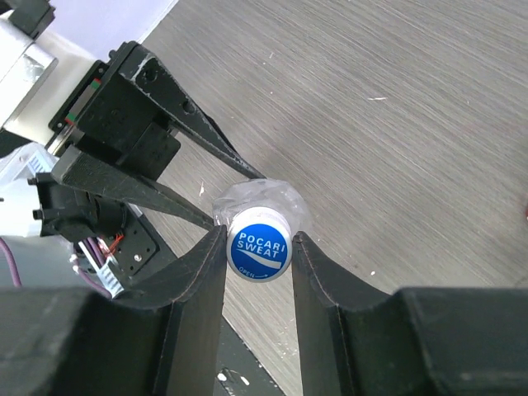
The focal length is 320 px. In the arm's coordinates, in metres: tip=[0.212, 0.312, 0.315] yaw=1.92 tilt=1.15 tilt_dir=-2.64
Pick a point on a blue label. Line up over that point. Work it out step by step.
Blue label: at (259, 247)
Where the gripper would land: (259, 236)
Offset right in the image ≈ 0.004 m
Offset up in the image ≈ -0.006 m
Image right, in the arm's axes = (cos(yaw), sin(yaw)) = (cos(1.92), sin(1.92)) = (-0.342, 0.940)
Image up, in the arm's axes = (-sin(yaw), cos(yaw)) = (-0.940, -0.342)
Move = offset right · image right + offset up · image up = 0.004 · (-0.342, 0.940) + (-0.006) · (-0.940, -0.342) = (0.004, 0.006) m
New position = tip + move = (0.212, 0.312) + (0.004, 0.006) = (0.216, 0.318) m
Distance to move = √(0.004² + 0.006²) = 0.007 m
Already lined up (within 0.02 m)? 0.007 < 0.02, so yes
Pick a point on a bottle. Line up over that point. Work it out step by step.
Bottle: at (262, 212)
Where the gripper would land: (259, 236)
Offset right in the image ≈ 0.005 m
Offset up in the image ≈ 0.010 m
Image right, in the arm's axes = (cos(yaw), sin(yaw)) = (cos(1.92), sin(1.92)) = (-0.342, 0.940)
Image up, in the arm's axes = (-sin(yaw), cos(yaw)) = (-0.940, -0.342)
Move = offset right · image right + offset up · image up = 0.005 · (-0.342, 0.940) + 0.010 · (-0.940, -0.342) = (-0.011, 0.001) m
New position = tip + move = (0.212, 0.312) + (-0.011, 0.001) = (0.201, 0.313) m
Distance to move = √((-0.011)² + 0.001²) = 0.011 m
Already lined up (within 0.02 m)? 0.011 < 0.02, so yes
